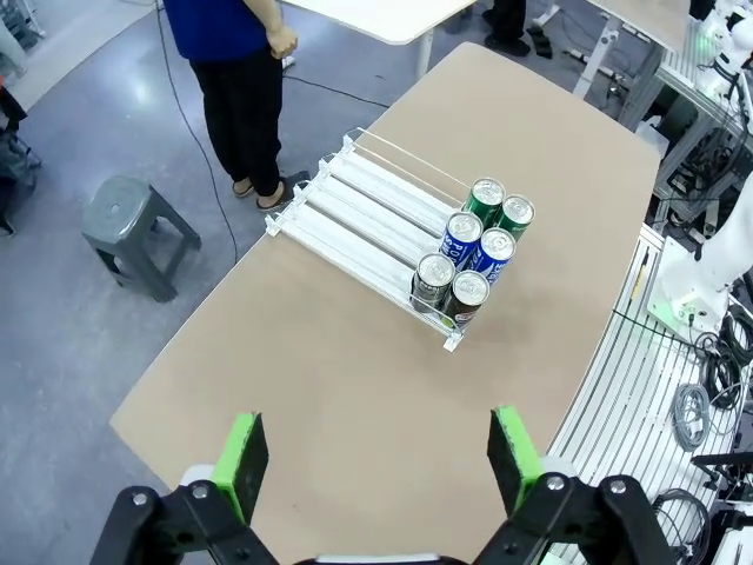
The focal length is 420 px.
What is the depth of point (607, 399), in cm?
77.0
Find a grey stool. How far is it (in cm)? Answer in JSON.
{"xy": [121, 214], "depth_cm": 125.9}
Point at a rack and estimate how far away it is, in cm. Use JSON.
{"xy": [367, 220], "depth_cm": 73.7}
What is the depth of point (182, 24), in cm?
89.8
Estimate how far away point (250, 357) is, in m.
0.64
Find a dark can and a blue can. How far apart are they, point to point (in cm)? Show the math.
Dark can: at (432, 277), depth: about 57.3 cm
Blue can: at (464, 230), depth: about 58.4 cm
Gap in the image plane: about 8.1 cm
Depth gap = 58.4 - 57.3 = 1.1 cm
Total distance = sqrt(gap in the image plane^2 + depth gap^2) = sqrt(8.1^2 + 1.1^2) = 8.2 cm
